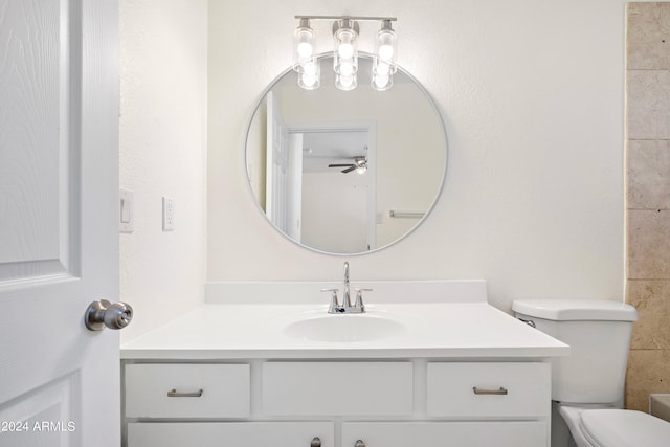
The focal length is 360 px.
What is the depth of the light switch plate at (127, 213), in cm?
95.4
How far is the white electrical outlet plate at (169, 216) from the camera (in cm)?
117.5
